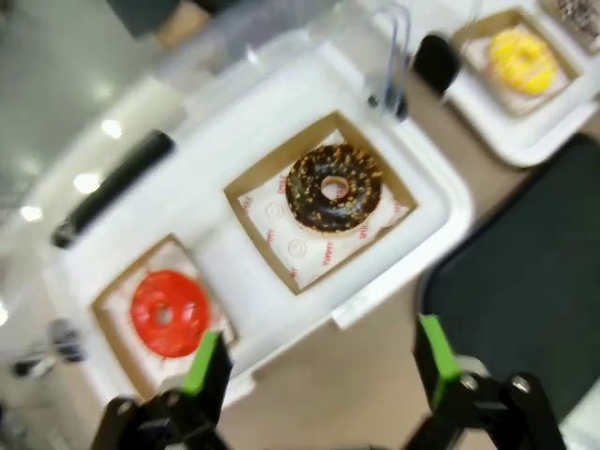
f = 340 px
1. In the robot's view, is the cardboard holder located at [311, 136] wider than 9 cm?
yes
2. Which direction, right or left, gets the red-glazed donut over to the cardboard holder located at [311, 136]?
right
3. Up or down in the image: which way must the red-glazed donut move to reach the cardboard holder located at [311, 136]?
up
